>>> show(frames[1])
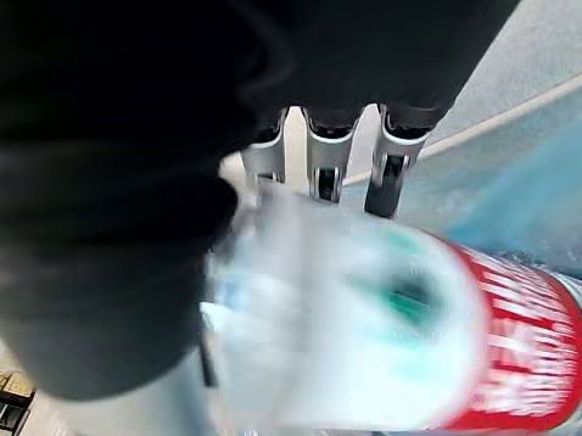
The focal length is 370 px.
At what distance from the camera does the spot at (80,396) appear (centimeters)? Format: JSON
{"value_cm": 6.6}

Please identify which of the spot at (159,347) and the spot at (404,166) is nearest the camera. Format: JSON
{"value": "spot at (159,347)"}

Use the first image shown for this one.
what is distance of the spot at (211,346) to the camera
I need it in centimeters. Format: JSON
{"value_cm": 8.5}

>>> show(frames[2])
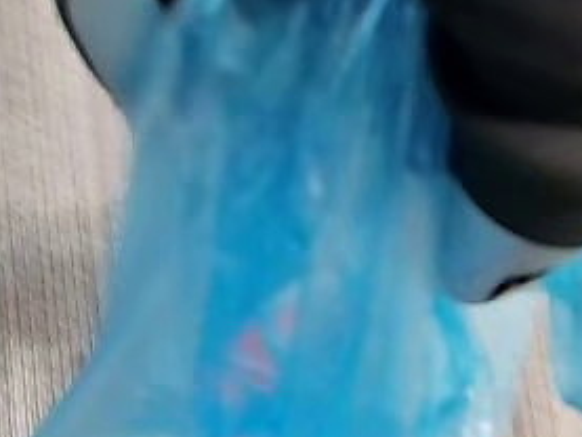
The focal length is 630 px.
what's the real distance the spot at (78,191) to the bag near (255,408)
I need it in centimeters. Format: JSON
{"value_cm": 44.3}

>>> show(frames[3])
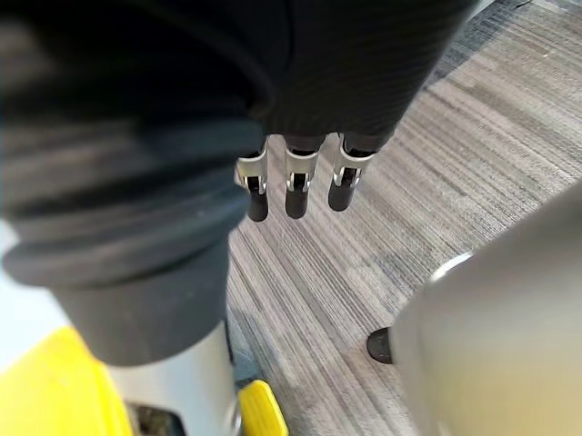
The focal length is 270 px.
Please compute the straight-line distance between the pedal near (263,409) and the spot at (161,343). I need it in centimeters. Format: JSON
{"value_cm": 55.7}

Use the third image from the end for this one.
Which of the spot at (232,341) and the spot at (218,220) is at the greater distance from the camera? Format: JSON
{"value": "spot at (232,341)"}

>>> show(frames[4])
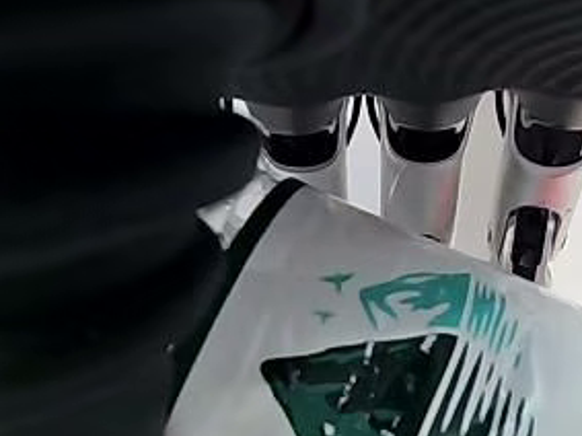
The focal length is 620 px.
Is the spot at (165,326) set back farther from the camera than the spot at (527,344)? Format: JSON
{"value": false}

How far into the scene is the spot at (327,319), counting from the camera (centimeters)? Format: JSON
{"value_cm": 9.2}

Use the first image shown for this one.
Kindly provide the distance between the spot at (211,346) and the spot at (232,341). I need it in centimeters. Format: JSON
{"value_cm": 0.5}

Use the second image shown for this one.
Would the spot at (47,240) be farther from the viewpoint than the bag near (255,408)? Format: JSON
{"value": true}

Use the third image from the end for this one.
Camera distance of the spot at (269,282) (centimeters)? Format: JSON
{"value_cm": 10.7}

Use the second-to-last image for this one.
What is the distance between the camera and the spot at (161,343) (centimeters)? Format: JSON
{"value_cm": 6.4}

